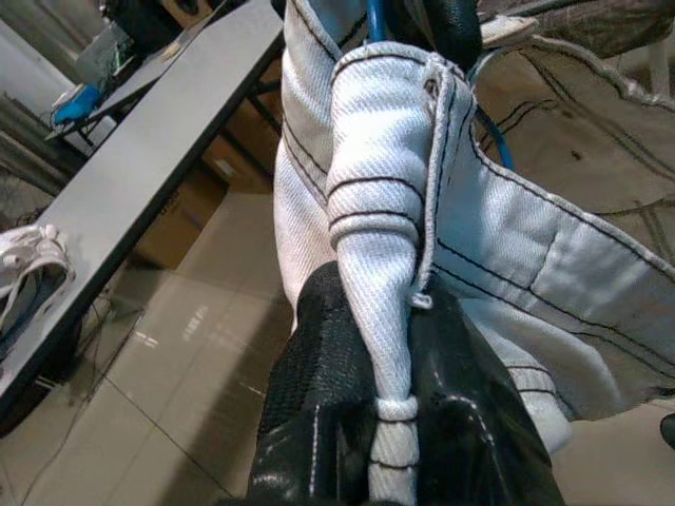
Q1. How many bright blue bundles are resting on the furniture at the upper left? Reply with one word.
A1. One

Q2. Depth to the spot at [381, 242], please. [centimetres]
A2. 6.6 centimetres

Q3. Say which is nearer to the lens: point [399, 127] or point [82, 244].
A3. point [399, 127]

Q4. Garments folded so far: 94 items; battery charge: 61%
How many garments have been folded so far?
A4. 94 items

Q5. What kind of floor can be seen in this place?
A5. The floor is covered in shiny beige tiles.

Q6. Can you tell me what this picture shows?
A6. A black gripper is holding up white denim-like fabric with dark stitching in a room with a long table, cardboard boxes and a tiled floor.

